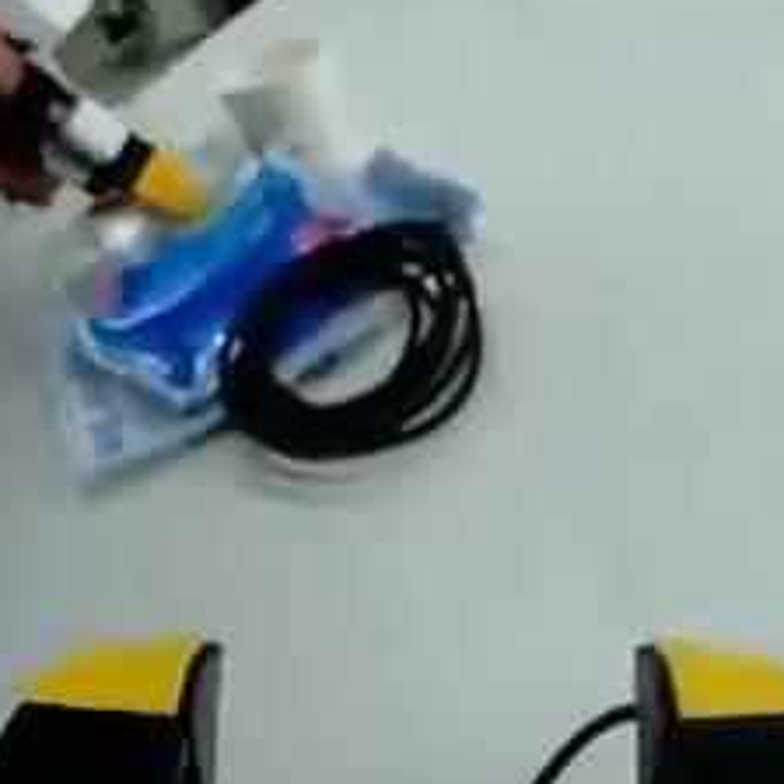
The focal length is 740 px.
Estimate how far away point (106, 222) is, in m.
0.388
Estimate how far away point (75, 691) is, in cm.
7.9
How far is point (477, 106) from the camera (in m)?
0.457
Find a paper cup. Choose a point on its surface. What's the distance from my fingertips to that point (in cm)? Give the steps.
Where the fingertips would meet: at (471, 597), depth ≈ 12.8 cm
Paper cup: at (285, 96), depth ≈ 37.6 cm
Ahead = object depth − fingertip depth = 37.6 − 12.8 = 24.8 cm
Right of the fingertips ≈ -7.7 cm
Down from the fingertips ≈ -16.0 cm
Distance = √(ahead² + right² + down²) = √(24.8² + (-7.7)² + (-16.0)²) = 30.5 cm
